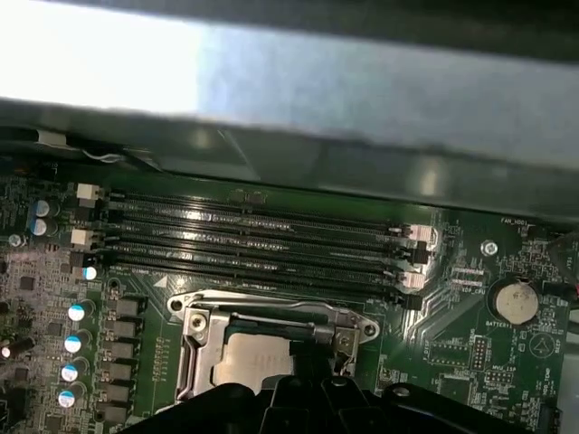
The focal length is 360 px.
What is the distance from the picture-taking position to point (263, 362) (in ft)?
0.550

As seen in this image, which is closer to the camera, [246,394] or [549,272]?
[246,394]

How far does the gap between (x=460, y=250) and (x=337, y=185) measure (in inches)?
2.88

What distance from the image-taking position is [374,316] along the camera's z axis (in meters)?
0.175

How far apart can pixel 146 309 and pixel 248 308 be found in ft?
0.167

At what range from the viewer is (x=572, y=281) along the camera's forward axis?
15.7 cm

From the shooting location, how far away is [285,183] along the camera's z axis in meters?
0.165

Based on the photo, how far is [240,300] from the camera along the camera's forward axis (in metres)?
0.173

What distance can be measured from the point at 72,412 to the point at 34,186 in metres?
0.114

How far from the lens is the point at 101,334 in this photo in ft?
0.578

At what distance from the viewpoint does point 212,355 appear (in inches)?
6.67

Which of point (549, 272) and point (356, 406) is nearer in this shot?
point (356, 406)

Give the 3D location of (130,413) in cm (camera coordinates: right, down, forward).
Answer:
(-7.9, 9.5, 17.5)

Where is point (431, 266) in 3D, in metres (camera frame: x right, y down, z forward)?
(0.069, 0.022, 0.174)

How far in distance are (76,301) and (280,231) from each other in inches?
4.22

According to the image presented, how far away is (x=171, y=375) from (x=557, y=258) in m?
0.198

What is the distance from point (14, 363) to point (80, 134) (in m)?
0.133

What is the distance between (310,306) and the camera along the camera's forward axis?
6.79 inches

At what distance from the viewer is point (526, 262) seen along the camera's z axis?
0.174 m

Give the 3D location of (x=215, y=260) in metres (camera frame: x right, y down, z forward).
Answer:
(-0.036, 0.019, 0.174)

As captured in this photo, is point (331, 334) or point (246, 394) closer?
point (246, 394)
